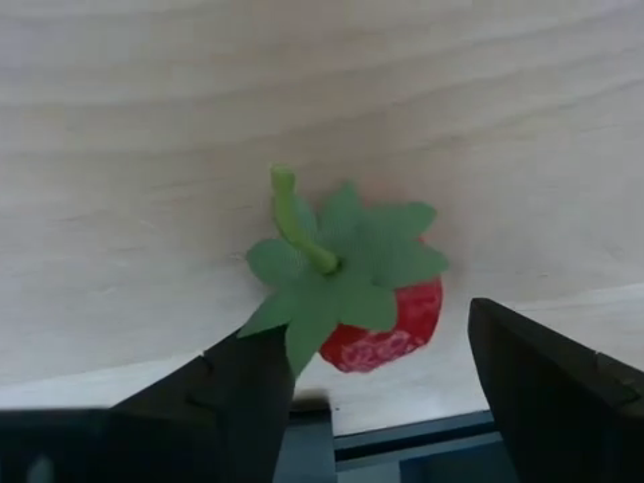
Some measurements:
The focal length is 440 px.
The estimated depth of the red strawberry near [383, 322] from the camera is 0.078 metres.
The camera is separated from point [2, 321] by 0.106 metres.
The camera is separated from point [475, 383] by 0.128 metres.
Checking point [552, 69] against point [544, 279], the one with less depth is point [552, 69].
